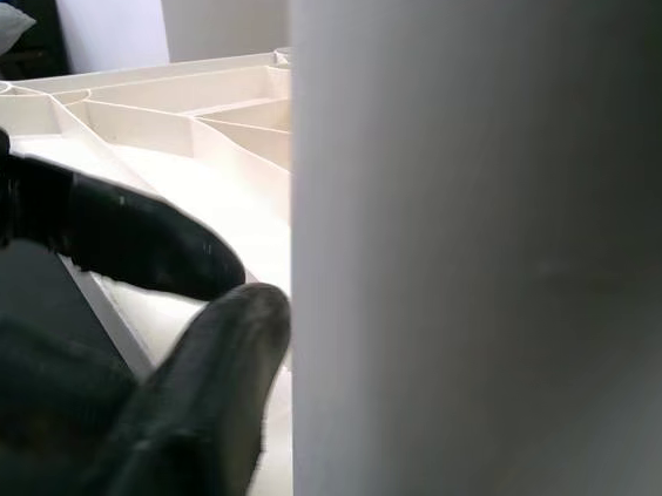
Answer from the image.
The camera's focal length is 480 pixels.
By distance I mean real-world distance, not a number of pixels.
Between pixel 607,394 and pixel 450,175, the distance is 35 mm.
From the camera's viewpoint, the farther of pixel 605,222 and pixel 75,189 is pixel 75,189.
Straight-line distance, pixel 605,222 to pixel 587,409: 26 mm.
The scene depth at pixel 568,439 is 62 mm.
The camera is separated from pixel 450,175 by 58 mm.
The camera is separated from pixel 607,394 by 60 mm.
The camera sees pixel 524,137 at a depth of 53 mm.
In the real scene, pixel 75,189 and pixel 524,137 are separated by 129 mm, point to point.
